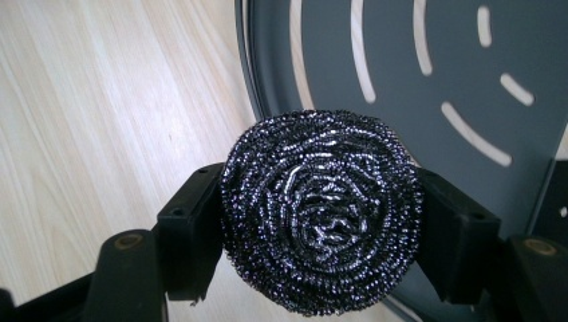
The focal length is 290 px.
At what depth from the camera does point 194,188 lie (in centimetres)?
7.9

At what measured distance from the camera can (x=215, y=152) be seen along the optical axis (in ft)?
0.650

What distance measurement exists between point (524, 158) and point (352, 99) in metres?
0.114

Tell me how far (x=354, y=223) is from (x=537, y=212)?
0.182m

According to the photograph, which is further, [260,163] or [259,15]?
[259,15]

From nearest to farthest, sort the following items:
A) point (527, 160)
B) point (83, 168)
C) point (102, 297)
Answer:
point (102, 297) → point (527, 160) → point (83, 168)

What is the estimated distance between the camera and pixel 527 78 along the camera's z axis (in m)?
0.184

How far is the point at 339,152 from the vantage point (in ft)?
0.219

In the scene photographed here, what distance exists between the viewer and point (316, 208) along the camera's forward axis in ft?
0.215

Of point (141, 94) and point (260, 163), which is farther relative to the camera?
point (141, 94)

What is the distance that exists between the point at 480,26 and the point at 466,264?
185 mm

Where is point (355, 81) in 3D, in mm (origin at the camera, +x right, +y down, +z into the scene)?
(47, -52, 191)

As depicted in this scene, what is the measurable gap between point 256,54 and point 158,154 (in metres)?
0.096

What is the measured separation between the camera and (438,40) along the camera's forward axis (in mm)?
188

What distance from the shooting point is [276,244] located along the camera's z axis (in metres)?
0.066

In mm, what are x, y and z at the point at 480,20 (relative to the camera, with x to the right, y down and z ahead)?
(127, -90, 186)

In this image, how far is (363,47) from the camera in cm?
19.1

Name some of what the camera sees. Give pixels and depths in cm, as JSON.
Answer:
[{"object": "steel-wool scourer", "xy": [322, 212], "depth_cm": 6.5}]
